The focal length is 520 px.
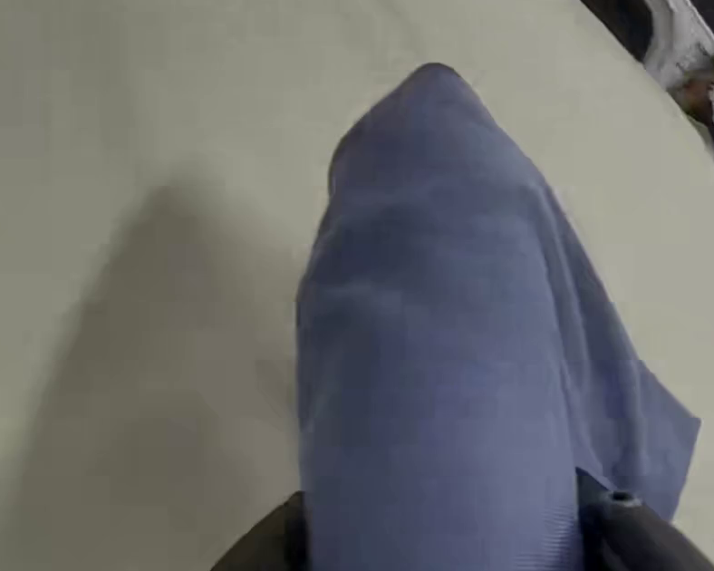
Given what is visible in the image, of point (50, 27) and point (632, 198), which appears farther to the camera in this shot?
point (632, 198)

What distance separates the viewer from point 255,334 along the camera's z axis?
0.535 ft

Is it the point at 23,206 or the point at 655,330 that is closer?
the point at 23,206

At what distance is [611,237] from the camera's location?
1.209 ft

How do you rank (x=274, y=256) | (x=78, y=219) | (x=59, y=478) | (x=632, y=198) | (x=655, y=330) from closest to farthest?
(x=59, y=478)
(x=78, y=219)
(x=274, y=256)
(x=655, y=330)
(x=632, y=198)

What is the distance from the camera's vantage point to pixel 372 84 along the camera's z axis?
257 millimetres

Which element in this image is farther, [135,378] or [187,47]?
[187,47]

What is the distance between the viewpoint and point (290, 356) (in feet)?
0.547

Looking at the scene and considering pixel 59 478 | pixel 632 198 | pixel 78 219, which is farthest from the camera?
pixel 632 198

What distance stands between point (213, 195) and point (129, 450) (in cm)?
8.8

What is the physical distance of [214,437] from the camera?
14.2 cm

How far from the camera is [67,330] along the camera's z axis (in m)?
0.128

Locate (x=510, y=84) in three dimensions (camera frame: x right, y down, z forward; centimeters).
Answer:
(11.8, -15.9, 37.4)

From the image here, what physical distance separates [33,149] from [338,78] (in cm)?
15.0

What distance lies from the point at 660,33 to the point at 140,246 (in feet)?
5.249

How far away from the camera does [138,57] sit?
0.565 ft

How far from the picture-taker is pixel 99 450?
4.78 inches

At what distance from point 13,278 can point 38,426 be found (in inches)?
1.54

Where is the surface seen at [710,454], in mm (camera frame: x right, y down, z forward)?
(268, 140, 325)

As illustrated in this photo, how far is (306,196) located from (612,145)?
42.2cm

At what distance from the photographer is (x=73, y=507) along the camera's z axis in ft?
0.366

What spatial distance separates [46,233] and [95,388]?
1.79 inches

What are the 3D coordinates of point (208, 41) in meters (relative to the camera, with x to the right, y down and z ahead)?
(-0.066, -0.100, 0.197)
